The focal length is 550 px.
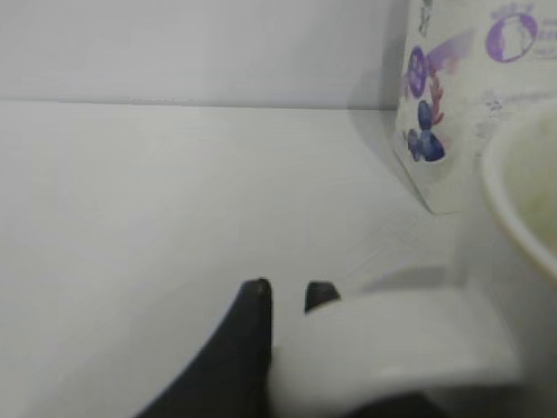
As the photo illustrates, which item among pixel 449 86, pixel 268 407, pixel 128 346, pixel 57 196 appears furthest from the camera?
pixel 57 196

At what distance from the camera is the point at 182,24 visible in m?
0.270

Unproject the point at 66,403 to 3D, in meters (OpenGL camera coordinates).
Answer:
(-0.056, -0.052, -0.151)

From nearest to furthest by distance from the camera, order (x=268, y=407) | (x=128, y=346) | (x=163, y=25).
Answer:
(x=268, y=407)
(x=128, y=346)
(x=163, y=25)

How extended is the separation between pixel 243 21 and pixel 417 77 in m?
0.102

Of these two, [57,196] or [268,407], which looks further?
[57,196]

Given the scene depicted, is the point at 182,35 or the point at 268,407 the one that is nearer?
the point at 268,407

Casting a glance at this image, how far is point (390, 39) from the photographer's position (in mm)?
268

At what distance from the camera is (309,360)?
73mm

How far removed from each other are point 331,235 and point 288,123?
8.8 centimetres

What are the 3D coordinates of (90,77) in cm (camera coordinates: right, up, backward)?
(-10.1, 7.0, -29.2)

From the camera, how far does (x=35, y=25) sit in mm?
277

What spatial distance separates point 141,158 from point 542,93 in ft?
0.544

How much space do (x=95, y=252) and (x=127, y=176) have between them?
0.162 ft

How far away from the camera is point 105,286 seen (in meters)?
0.185

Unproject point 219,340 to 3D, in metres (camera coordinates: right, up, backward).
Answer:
(-0.010, -0.022, -0.093)

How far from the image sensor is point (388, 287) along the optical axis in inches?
7.15

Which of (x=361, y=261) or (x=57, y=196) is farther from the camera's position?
(x=57, y=196)

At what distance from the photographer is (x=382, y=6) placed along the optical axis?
25.8cm

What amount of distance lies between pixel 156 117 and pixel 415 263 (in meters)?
0.159

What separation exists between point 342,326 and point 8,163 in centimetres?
22.3

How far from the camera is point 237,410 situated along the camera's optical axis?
0.241 ft

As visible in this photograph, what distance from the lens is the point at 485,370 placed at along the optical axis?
0.226ft
